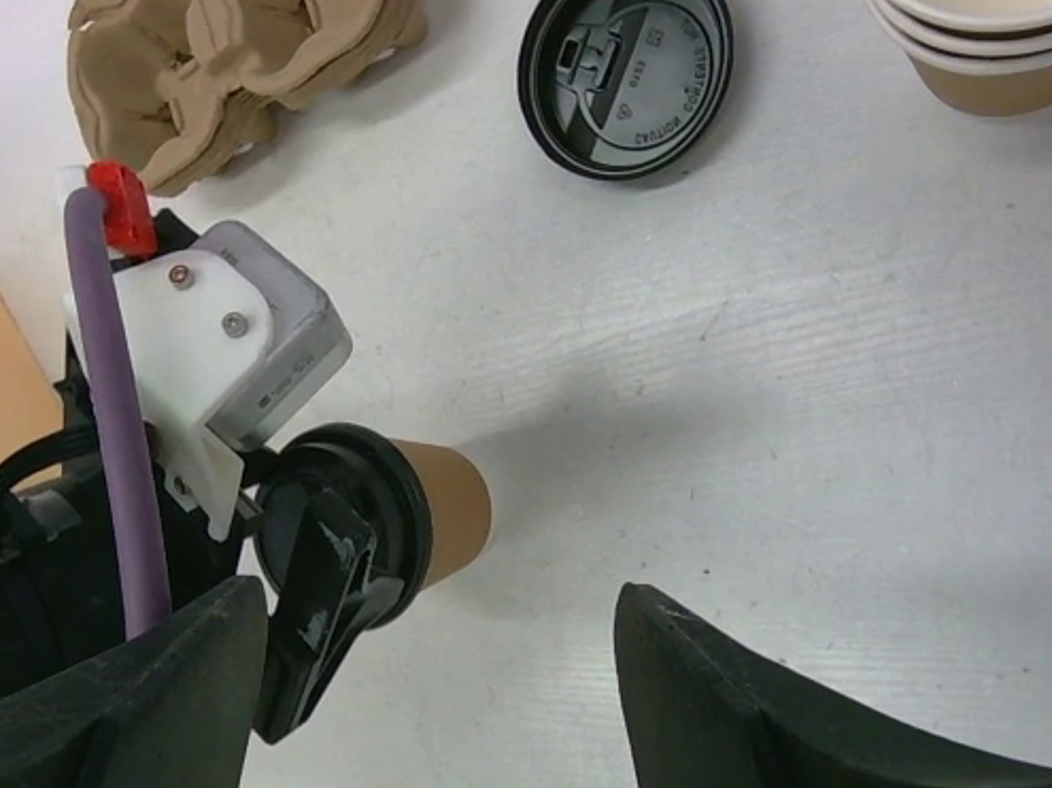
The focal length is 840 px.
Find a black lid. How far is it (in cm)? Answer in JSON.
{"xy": [623, 66], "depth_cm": 35.8}
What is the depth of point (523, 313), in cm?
40.9
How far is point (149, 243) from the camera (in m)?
0.194
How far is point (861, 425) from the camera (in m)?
0.333
